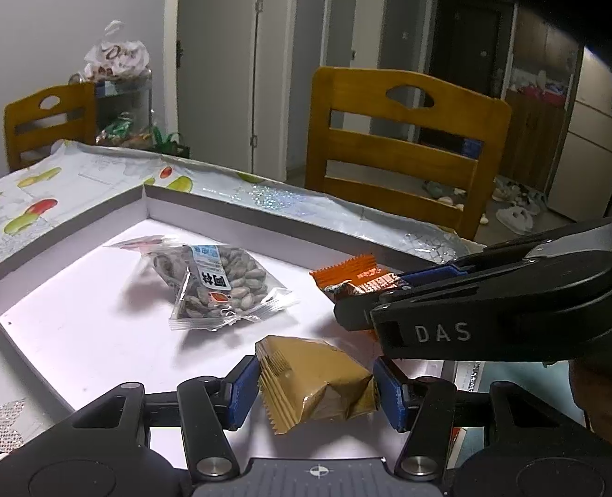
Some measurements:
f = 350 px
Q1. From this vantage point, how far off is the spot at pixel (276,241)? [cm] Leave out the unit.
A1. 27.6

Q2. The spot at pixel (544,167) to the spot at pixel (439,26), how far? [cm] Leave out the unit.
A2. 199.0

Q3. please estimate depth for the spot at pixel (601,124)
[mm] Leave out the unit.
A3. 2004

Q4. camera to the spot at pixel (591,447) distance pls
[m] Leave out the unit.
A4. 0.045

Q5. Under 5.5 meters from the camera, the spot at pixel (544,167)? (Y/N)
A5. Y

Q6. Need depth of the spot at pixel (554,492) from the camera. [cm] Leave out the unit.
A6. 3.7

